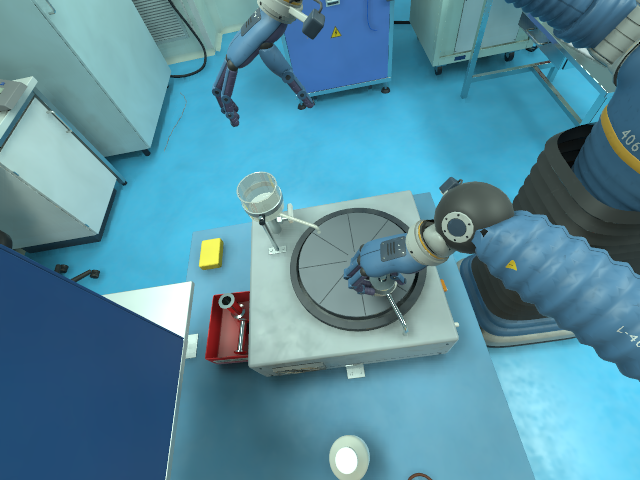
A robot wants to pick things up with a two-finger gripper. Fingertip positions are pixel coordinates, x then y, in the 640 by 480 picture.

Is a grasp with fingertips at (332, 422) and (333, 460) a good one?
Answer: No

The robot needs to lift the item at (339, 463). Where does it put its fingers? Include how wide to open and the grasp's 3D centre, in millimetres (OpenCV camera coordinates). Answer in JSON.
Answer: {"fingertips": [[338, 442], [358, 477]], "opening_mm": 57, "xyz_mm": [46, 362, 526]}

